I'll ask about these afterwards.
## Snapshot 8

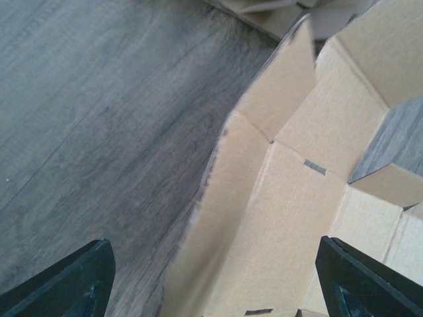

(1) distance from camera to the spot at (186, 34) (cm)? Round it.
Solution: 29 cm
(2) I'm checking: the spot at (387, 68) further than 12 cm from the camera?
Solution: Yes
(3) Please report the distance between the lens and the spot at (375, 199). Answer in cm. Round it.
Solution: 23 cm
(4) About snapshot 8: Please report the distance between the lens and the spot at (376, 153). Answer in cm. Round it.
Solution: 26 cm
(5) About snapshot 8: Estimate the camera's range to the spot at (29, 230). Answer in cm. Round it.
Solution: 23 cm
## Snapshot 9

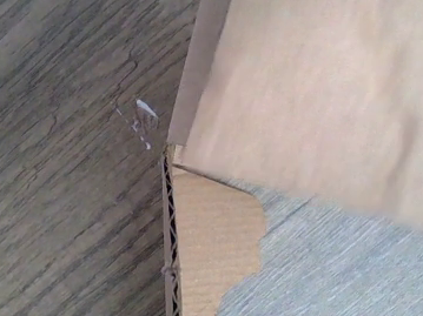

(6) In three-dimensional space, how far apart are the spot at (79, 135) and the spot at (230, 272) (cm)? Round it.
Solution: 10 cm
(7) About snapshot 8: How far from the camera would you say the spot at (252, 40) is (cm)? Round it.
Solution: 29 cm
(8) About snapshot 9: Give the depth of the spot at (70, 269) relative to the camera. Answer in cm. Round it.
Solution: 21 cm
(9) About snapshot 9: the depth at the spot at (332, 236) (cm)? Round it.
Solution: 23 cm
